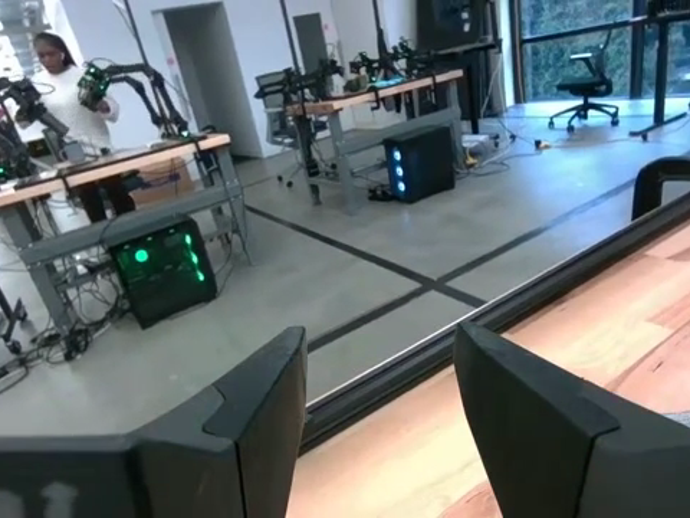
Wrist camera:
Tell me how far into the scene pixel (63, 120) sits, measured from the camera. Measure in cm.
About 280.9 centimetres.

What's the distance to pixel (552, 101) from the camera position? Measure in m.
About 5.311 metres.

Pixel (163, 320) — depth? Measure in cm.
About 260.5 centimetres.

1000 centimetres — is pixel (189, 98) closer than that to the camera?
Yes.

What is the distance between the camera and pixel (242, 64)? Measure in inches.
About 220.9 inches.

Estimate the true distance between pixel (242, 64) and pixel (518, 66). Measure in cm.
About 325.2 centimetres.

